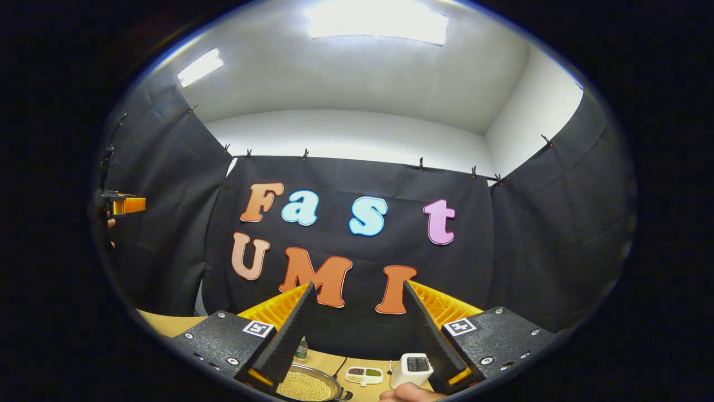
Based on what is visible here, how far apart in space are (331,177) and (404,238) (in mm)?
524

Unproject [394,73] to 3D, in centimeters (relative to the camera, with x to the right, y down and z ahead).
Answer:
(38.6, -160.4, 138.5)

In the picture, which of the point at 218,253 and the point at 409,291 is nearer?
the point at 409,291

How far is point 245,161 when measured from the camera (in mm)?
1074

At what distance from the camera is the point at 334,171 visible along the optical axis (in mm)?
969

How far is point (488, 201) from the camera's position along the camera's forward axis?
2.683ft

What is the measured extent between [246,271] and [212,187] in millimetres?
649

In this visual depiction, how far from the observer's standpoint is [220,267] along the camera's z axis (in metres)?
0.791

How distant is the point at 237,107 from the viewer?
6.194ft

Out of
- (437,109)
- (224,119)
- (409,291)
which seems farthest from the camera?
(224,119)

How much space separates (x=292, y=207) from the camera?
2.891 feet

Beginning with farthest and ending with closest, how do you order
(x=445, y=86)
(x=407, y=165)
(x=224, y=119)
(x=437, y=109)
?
(x=224, y=119)
(x=437, y=109)
(x=445, y=86)
(x=407, y=165)

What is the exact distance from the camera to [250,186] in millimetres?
967

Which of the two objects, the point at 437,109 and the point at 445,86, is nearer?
the point at 445,86

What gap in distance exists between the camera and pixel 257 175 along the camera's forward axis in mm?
1006

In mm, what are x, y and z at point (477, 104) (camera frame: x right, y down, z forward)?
(1450, -1381, 1455)

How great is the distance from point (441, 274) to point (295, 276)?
26.86 inches

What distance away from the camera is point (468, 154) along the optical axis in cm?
176.1

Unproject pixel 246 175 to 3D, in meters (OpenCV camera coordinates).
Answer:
(-0.741, -0.223, 1.008)

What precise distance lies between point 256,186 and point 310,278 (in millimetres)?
686

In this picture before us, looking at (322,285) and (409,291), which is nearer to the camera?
(409,291)

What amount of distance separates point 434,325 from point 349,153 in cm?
183.5

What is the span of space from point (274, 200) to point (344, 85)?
1746 millimetres
